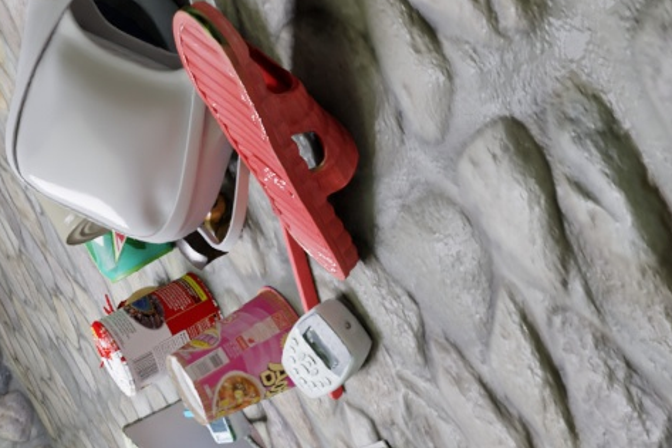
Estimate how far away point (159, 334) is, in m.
1.308
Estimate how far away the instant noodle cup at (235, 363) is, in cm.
115.2
